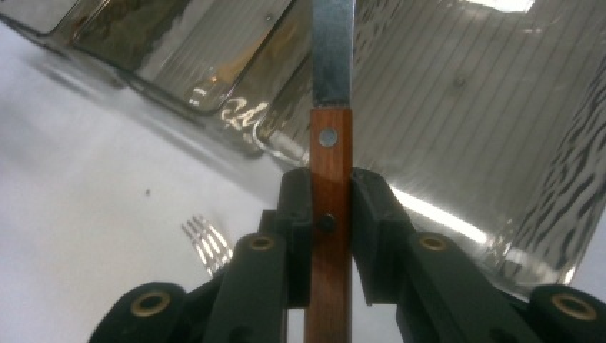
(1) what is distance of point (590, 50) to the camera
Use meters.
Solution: approx. 0.220 meters
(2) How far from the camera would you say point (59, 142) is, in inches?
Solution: approx. 12.2 inches
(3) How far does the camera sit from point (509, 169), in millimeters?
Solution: approx. 206 millimeters
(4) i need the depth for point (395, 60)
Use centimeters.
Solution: approx. 25.1 centimeters
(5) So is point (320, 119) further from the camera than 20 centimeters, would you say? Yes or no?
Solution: no
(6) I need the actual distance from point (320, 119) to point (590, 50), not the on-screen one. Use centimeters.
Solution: approx. 25.2 centimeters
